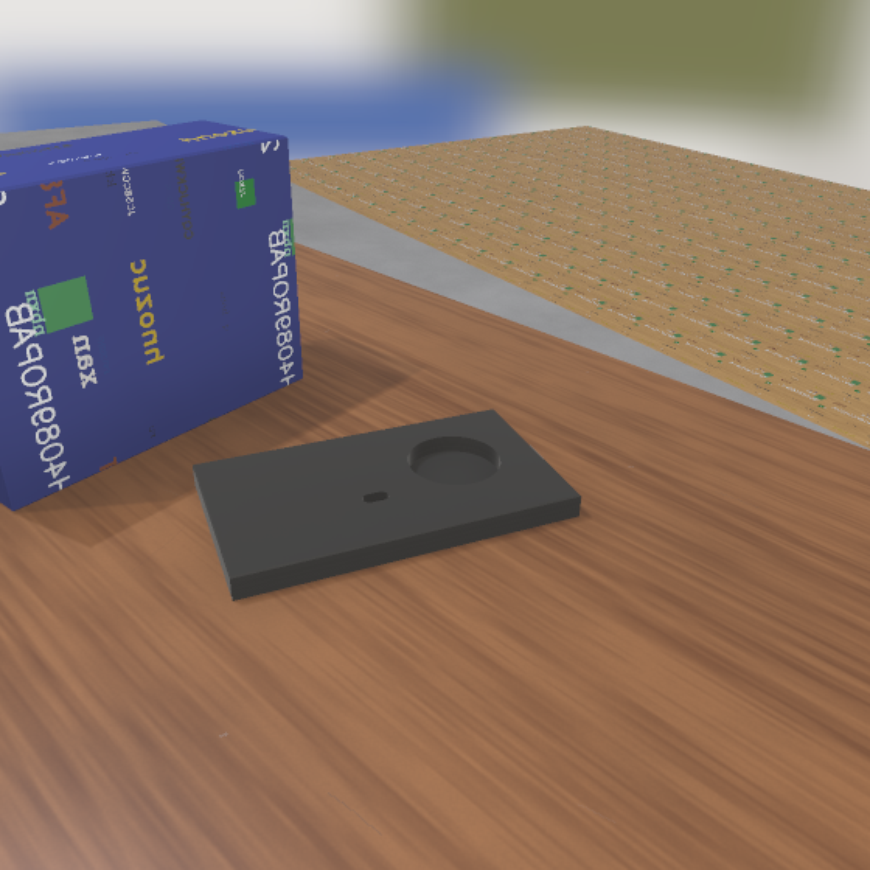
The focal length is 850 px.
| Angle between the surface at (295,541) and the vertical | 90 degrees |
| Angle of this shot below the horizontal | 30 degrees |
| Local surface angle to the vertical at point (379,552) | 1 degree |
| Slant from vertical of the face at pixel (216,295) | 0 degrees |
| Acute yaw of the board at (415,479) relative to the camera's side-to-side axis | 23 degrees |
